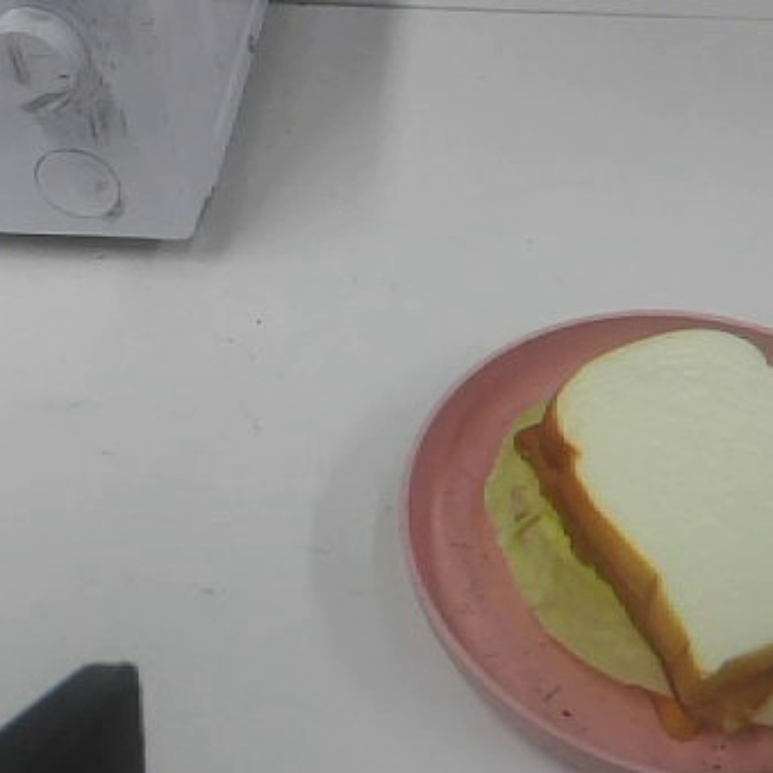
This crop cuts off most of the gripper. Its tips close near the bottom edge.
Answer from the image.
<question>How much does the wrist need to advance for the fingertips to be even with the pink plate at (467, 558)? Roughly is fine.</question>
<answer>270 millimetres</answer>
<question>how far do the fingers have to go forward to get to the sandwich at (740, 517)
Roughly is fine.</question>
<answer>241 millimetres</answer>
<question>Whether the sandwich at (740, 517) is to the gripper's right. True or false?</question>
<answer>true</answer>
